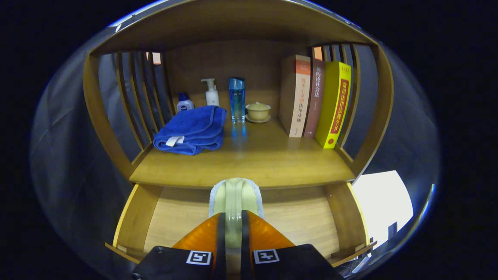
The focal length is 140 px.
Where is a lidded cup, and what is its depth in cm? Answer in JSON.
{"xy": [258, 111], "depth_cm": 41.8}
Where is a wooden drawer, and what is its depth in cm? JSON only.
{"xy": [136, 218], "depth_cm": 24.8}
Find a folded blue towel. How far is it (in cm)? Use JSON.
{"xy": [191, 128], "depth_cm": 33.1}
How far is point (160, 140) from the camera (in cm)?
31.9
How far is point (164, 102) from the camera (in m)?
0.434
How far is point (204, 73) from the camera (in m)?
0.404
